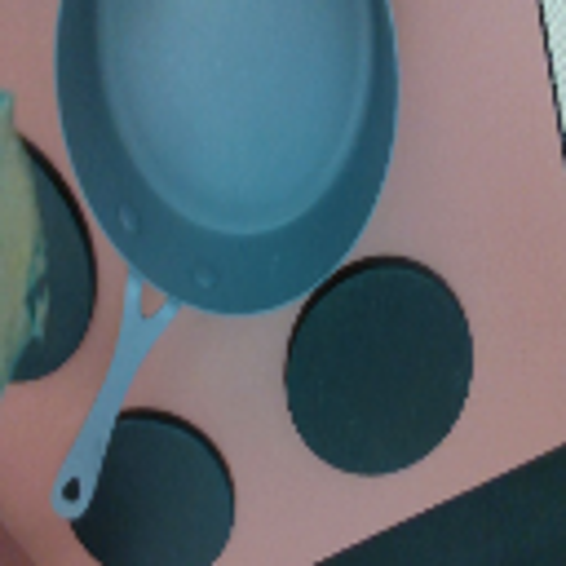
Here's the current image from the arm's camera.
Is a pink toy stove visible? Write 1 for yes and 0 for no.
1
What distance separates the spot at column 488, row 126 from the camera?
25.4 centimeters
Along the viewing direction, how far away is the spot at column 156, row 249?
24.2 centimeters
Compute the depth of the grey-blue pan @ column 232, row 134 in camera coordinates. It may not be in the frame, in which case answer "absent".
25.1 centimeters
